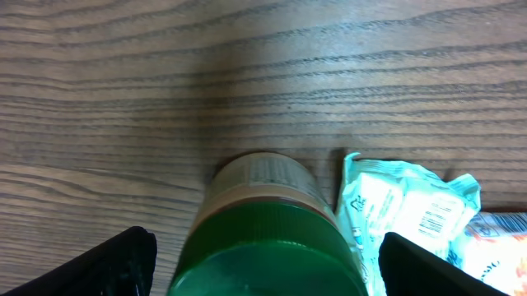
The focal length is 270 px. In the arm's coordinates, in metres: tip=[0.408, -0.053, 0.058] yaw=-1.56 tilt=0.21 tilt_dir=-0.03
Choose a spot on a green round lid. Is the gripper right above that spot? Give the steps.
Green round lid: at (266, 249)
Where the gripper would land: (261, 243)
Error right in the image ≈ 0.001 m
Error up in the image ≈ 0.012 m (measured parallel to the ground, though from here the point appears below the landing spot)
Image right, in the arm's axes = (cos(yaw), sin(yaw)) = (cos(-1.56), sin(-1.56)) = (0.011, -1.000)
Image up, in the arm's axes = (-sin(yaw), cos(yaw)) = (1.000, 0.011)
Move = error right × image right + error up × image up = 0.001 × (0.011, -1.000) + 0.012 × (1.000, 0.011) = (0.012, -0.001) m
Goal = tip + move = (0.408, -0.053) + (0.012, -0.001) = (0.420, -0.054) m
Length of the move = √(0.012² + (-0.001)²) = 0.012 m
Lined up (within 0.02 m)? 0.012 < 0.02, so yes
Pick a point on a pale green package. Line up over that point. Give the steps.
Pale green package: at (398, 200)
Where the gripper would land: (261, 243)
Error right in the image ≈ 0.071 m
Error up in the image ≈ -0.003 m
Image right, in the arm's axes = (cos(yaw), sin(yaw)) = (cos(-1.56), sin(-1.56)) = (0.011, -1.000)
Image up, in the arm's axes = (-sin(yaw), cos(yaw)) = (1.000, 0.011)
Move = error right × image right + error up × image up = 0.071 × (0.011, -1.000) + (-0.003) × (1.000, 0.011) = (-0.002, -0.071) m
Goal = tip + move = (0.408, -0.053) + (-0.002, -0.071) = (0.406, -0.124) m
Length of the move = √((-0.002)² + (-0.071)²) = 0.071 m
Lined up already (within 0.02 m)? 0.071 ≥ 0.02, so no
